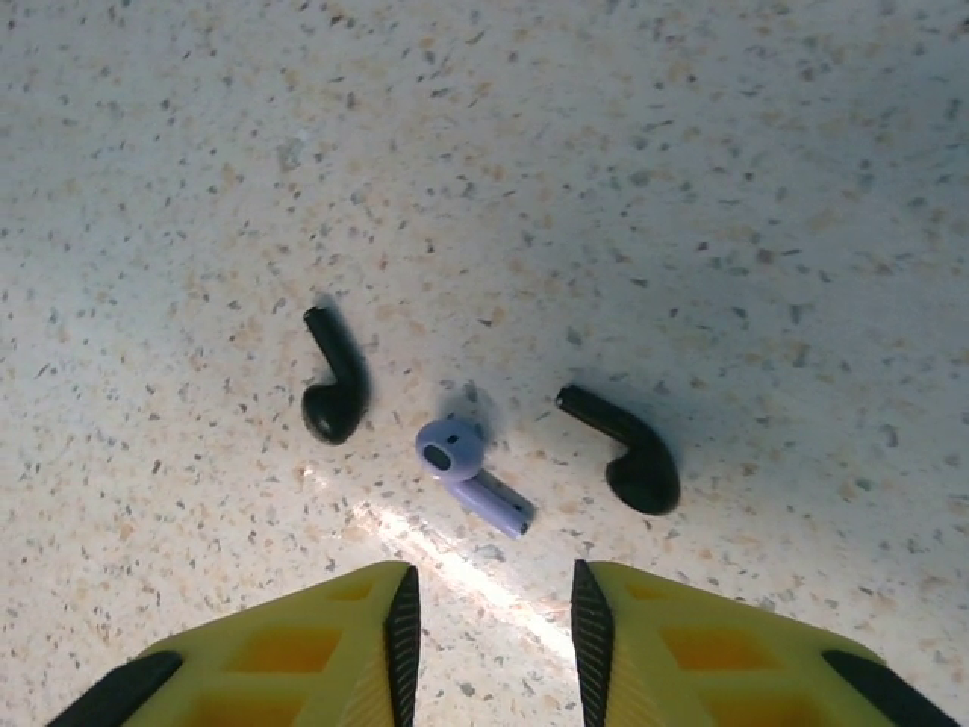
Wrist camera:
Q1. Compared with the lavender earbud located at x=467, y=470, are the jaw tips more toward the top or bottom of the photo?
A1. bottom

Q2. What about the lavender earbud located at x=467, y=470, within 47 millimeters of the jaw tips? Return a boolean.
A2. true

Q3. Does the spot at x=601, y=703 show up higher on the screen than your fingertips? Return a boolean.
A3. false

